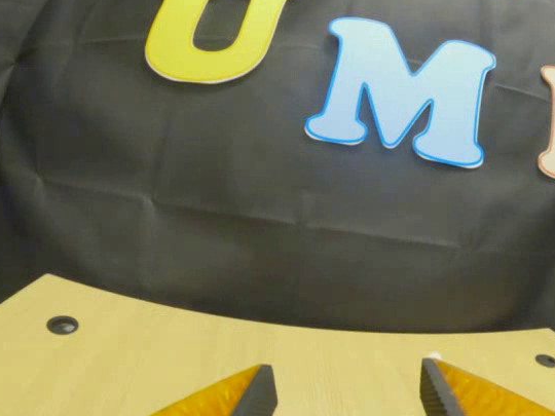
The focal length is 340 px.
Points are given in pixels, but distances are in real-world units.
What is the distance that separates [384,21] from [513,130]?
1.503ft

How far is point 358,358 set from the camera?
1.689 feet

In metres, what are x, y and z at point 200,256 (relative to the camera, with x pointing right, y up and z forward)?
(-0.180, -0.124, 0.743)

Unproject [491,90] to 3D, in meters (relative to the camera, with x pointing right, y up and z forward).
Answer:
(0.516, 0.345, 0.647)

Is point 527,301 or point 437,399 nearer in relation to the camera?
point 437,399

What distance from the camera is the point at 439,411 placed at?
90mm

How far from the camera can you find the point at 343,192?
27.96 inches

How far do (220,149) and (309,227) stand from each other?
28.3 cm

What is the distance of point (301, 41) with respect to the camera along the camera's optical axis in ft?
2.29

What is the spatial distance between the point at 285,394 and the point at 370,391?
13.2 cm

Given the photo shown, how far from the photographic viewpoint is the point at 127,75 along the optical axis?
72.0 centimetres

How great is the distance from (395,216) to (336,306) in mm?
278

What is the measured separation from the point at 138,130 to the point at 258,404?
76.2 centimetres

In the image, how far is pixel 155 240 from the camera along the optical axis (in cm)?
74.5

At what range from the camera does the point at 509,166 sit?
655 millimetres

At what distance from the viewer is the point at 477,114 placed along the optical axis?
2.152ft

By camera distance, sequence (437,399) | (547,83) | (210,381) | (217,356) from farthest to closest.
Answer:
(547,83) > (217,356) > (210,381) > (437,399)

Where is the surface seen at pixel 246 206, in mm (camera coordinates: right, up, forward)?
(-71, 3, 732)

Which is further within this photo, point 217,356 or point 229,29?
point 229,29

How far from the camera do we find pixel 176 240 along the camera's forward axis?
2.438 feet

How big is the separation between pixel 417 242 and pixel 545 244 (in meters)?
0.39

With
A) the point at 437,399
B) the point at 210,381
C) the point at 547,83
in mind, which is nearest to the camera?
the point at 437,399

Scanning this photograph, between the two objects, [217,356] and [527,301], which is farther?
[527,301]
